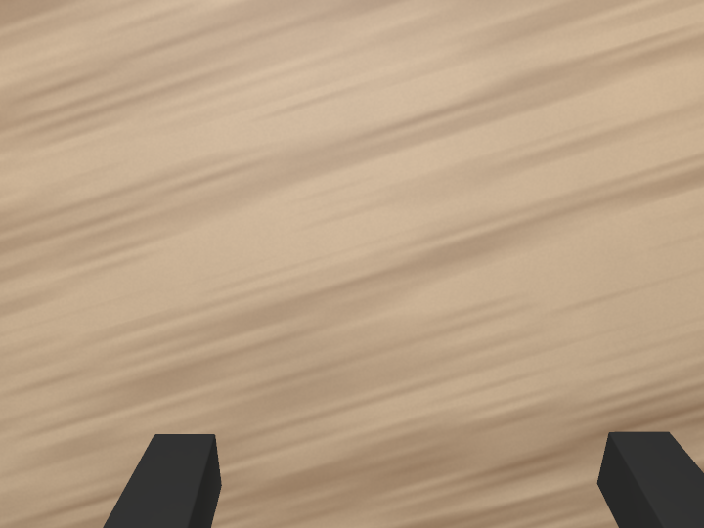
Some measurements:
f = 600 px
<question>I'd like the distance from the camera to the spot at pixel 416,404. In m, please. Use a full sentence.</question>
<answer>Relative to the camera, the spot at pixel 416,404 sits at a depth of 0.157 m.</answer>
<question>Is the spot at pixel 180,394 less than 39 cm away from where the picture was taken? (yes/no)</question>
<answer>yes</answer>
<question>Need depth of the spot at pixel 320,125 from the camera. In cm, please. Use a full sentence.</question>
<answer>In camera coordinates, the spot at pixel 320,125 has a depth of 15.1 cm.</answer>
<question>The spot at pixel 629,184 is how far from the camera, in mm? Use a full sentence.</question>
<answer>The range from the camera to the spot at pixel 629,184 is 151 mm.</answer>
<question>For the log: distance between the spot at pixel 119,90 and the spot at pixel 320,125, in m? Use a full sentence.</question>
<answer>The straight-line distance between the spot at pixel 119,90 and the spot at pixel 320,125 is 0.052 m.</answer>
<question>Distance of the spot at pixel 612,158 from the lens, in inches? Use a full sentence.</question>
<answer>Along the camera's viewing axis, the spot at pixel 612,158 is 5.9 in out.</answer>
